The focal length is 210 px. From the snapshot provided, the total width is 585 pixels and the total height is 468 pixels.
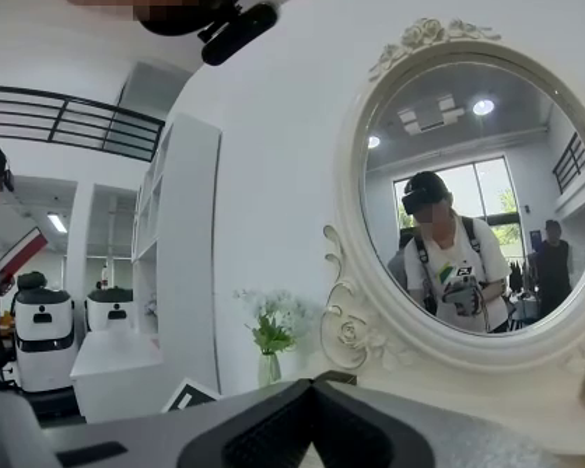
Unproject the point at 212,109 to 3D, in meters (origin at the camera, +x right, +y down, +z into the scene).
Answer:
(-0.567, -0.885, 1.407)

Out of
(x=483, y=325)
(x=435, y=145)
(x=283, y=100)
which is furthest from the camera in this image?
(x=283, y=100)

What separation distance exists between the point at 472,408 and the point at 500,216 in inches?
12.57

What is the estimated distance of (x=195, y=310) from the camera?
860mm

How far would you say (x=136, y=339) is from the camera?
1.06m

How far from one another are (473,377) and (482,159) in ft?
1.23

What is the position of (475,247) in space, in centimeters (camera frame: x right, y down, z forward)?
(29.5, 0.9, 27.4)

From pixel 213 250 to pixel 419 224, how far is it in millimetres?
866

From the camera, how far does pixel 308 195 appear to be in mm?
554

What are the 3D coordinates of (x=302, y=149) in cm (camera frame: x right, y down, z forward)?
(2.8, -24.4, 60.5)

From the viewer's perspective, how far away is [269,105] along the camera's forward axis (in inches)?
31.80

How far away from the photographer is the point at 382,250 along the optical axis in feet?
1.28

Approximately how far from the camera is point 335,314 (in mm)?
423

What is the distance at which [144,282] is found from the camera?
132.9cm

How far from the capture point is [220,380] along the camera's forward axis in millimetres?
813

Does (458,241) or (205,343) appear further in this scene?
(205,343)

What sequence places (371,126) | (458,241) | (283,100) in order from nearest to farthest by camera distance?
(458,241)
(371,126)
(283,100)

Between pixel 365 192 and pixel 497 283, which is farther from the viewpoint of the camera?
pixel 365 192

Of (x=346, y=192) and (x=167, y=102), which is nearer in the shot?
(x=346, y=192)

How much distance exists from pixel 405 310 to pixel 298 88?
2.449ft

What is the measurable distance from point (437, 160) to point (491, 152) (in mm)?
103

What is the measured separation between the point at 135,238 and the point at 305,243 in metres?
1.56

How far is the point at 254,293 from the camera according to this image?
431mm
